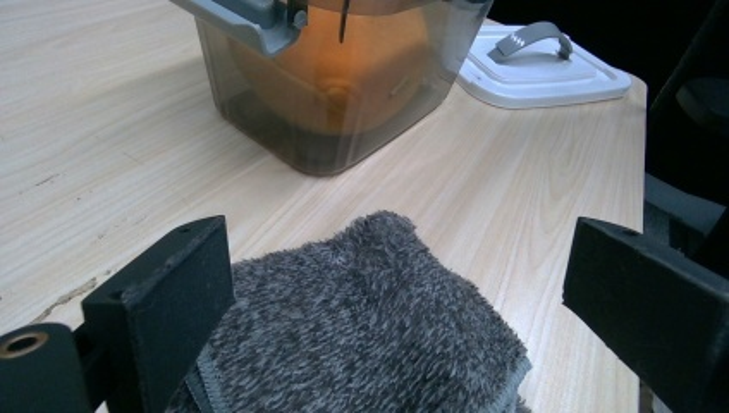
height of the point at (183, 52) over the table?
0.0cm.
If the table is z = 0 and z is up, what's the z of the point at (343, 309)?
3.2cm.
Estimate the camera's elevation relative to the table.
18.2cm.
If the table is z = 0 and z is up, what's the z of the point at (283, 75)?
6.9cm.
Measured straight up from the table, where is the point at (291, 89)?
6.2cm.
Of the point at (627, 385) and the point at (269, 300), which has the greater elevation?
The point at (269, 300).
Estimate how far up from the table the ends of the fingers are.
9.7cm.
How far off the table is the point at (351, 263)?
1.9cm.
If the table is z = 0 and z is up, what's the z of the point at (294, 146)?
2.0cm.
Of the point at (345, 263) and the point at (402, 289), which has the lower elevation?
The point at (345, 263).
